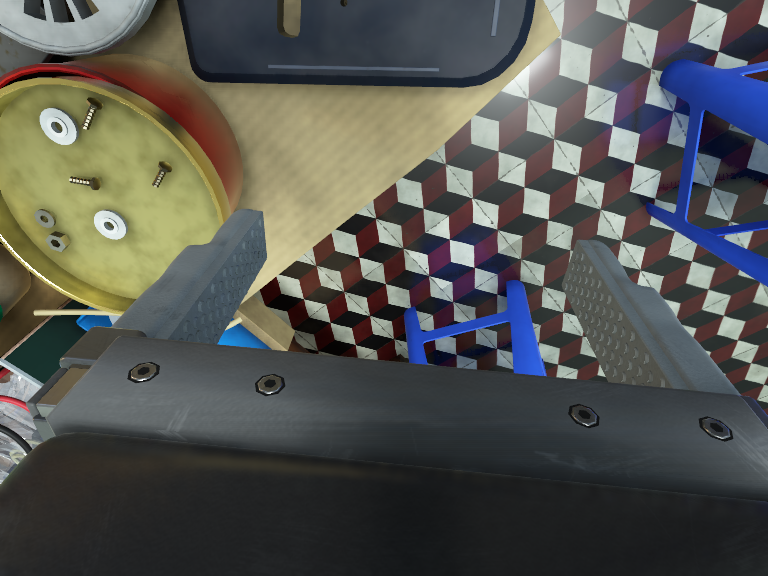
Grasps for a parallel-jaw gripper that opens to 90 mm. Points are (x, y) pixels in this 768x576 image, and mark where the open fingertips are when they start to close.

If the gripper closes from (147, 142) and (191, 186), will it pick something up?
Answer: Yes

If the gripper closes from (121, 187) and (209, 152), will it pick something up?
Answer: No

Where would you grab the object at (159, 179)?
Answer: [[139, 152], [185, 190]]

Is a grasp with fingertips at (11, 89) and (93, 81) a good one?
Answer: No

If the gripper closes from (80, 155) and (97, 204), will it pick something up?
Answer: Yes

